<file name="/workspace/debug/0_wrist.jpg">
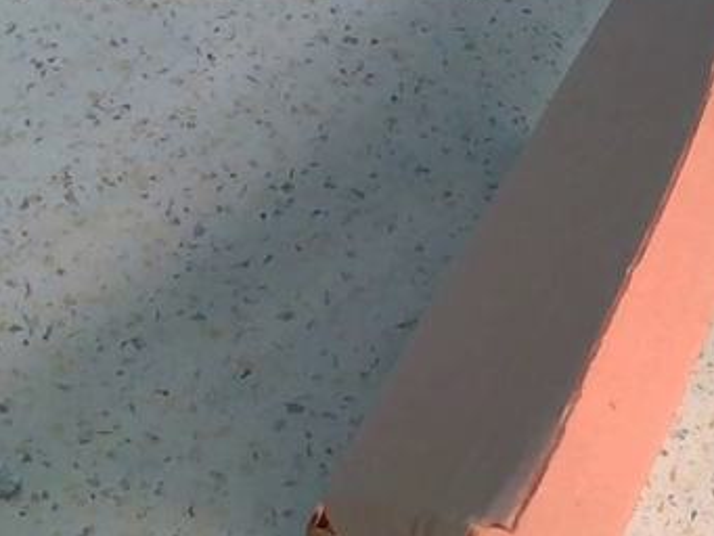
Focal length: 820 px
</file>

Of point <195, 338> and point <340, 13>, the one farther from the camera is point <340, 13>.
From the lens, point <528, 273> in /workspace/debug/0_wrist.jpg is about 10.8cm away.
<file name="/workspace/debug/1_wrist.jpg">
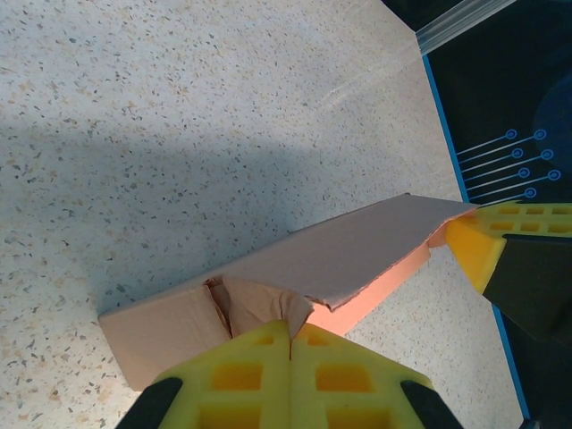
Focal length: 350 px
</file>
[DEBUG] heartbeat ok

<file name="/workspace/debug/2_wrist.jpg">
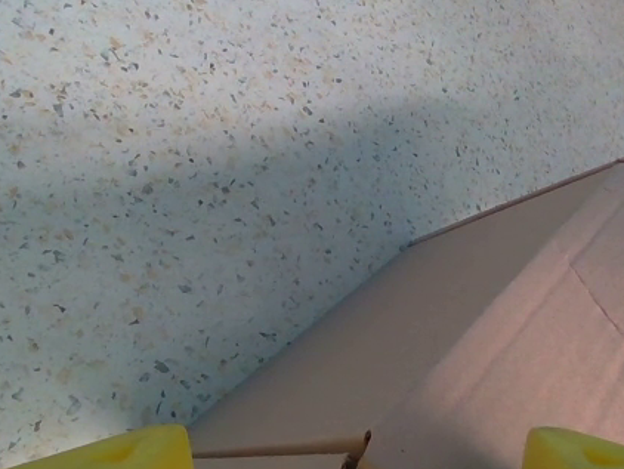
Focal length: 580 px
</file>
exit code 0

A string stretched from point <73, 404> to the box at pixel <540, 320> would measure 12.6cm.
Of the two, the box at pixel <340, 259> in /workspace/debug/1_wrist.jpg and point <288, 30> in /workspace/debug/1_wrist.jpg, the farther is point <288, 30> in /workspace/debug/1_wrist.jpg.
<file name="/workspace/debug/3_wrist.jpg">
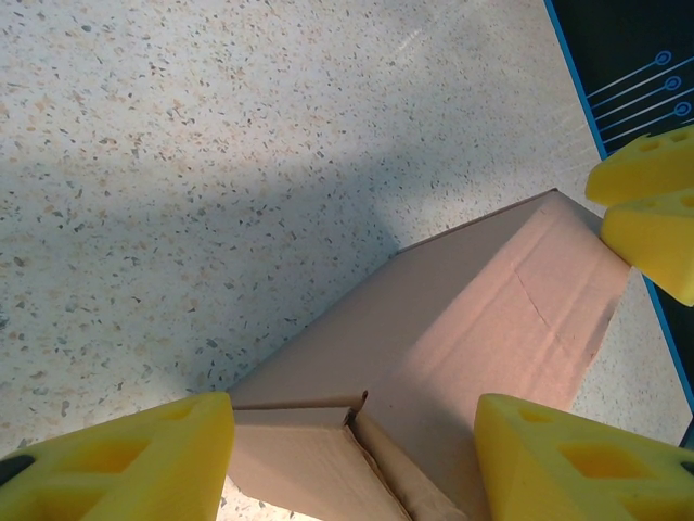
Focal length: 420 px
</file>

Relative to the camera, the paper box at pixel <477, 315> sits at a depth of 12.2cm.
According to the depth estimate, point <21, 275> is 14.2cm from the camera.
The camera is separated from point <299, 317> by 20.7cm.
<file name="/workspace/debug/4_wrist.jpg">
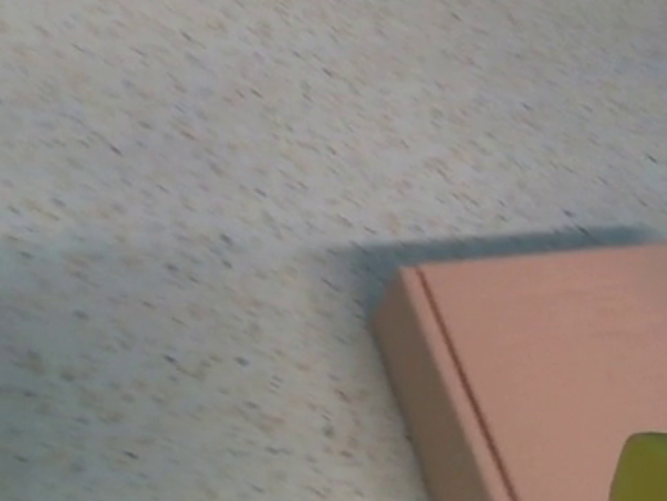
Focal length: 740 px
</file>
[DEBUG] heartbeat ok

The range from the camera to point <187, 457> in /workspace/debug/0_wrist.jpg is 21.0cm.
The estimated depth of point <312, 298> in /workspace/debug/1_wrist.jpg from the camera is 8.4cm.
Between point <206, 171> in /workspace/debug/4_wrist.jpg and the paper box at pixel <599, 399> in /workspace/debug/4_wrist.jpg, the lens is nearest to the paper box at pixel <599, 399> in /workspace/debug/4_wrist.jpg.
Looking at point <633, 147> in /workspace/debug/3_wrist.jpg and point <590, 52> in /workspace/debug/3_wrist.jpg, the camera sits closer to point <633, 147> in /workspace/debug/3_wrist.jpg.
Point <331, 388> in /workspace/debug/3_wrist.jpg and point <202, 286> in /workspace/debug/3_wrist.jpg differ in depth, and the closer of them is point <331, 388> in /workspace/debug/3_wrist.jpg.
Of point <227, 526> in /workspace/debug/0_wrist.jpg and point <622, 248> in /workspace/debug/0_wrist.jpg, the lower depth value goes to point <622, 248> in /workspace/debug/0_wrist.jpg.
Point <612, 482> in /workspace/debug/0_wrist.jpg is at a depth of 15.0cm.
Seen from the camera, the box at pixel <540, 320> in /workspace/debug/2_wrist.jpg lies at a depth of 12.3cm.
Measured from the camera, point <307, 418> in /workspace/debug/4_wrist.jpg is 26.5cm away.
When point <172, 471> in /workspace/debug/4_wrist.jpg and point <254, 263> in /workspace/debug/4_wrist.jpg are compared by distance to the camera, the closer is point <172, 471> in /workspace/debug/4_wrist.jpg.
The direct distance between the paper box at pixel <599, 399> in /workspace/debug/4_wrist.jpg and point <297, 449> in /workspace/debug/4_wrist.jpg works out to 10.1cm.
